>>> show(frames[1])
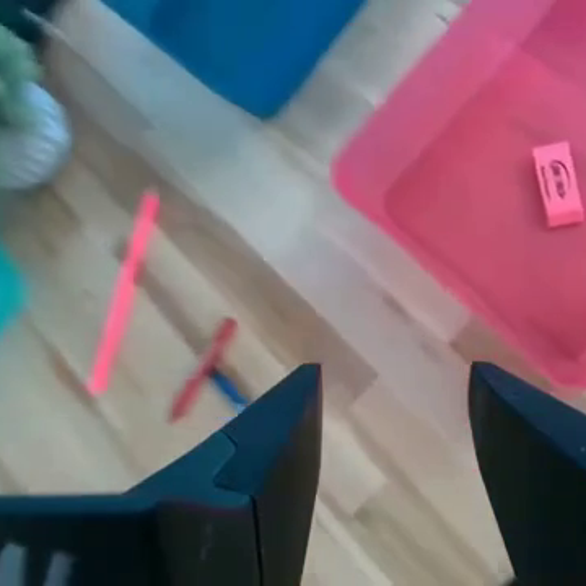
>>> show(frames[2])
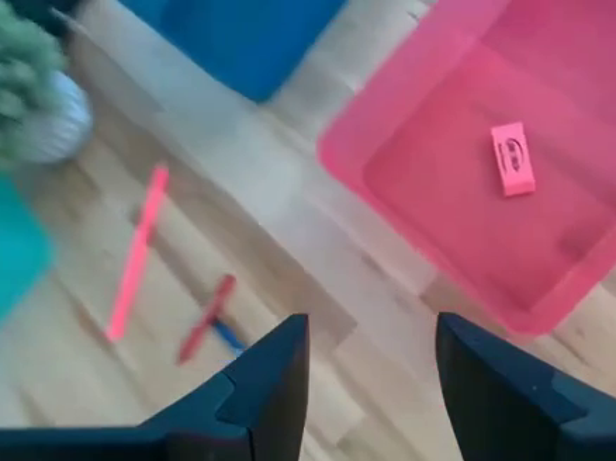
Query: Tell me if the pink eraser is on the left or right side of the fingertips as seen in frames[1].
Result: right
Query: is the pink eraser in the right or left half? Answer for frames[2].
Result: right
